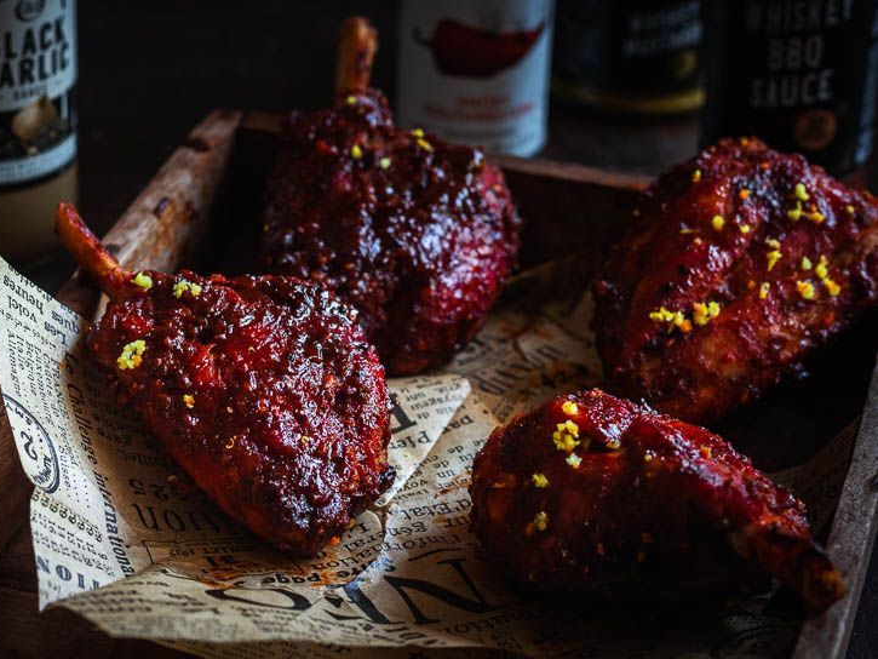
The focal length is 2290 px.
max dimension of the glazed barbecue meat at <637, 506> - 10.8 centimeters
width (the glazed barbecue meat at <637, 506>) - 5.4 centimeters
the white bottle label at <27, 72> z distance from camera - 82.8 centimeters
